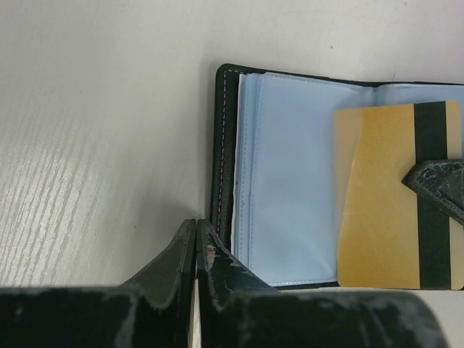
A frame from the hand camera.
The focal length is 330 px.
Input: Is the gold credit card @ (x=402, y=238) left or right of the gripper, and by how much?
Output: Right 9.4 cm
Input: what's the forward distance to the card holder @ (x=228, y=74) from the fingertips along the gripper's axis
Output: Approximately 5.2 cm
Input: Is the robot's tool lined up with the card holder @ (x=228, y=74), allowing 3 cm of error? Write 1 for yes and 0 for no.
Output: 0
